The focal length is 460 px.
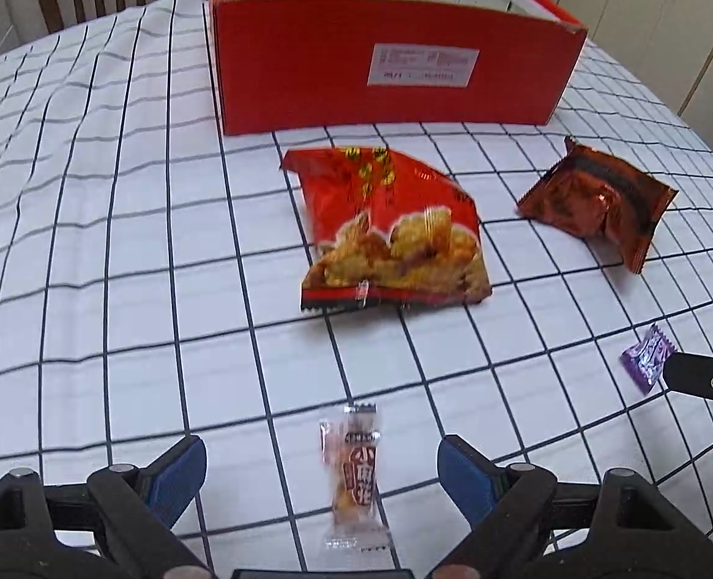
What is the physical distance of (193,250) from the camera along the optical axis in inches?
9.67

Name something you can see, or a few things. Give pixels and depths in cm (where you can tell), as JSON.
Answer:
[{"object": "red snack bag", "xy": [388, 232], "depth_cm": 20.0}, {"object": "purple candy", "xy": [645, 353], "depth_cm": 23.9}, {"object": "red cardboard box", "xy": [388, 73], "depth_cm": 29.3}, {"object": "small clear-wrapped candy", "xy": [355, 470]}, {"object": "dark red foil bag", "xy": [596, 201], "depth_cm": 26.0}]

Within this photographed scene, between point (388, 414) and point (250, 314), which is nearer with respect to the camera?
point (388, 414)

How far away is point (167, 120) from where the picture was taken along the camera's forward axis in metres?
0.314

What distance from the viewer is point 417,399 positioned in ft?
0.695

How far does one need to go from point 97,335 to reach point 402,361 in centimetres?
15.7

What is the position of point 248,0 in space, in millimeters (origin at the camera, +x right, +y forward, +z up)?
(-58, 221, 169)

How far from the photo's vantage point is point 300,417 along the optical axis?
199mm

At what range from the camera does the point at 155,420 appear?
188mm

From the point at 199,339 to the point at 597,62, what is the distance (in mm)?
620

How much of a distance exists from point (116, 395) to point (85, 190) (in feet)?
0.505

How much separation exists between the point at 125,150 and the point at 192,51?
16.3 centimetres

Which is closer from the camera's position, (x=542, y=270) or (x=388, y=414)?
(x=388, y=414)

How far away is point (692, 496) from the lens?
7.63 inches

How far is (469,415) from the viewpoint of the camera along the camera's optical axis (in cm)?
21.0

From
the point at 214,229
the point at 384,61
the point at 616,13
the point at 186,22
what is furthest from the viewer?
the point at 616,13

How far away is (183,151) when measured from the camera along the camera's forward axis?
0.294 metres

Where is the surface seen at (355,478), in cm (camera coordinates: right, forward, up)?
(0.0, 17.6, -7.7)
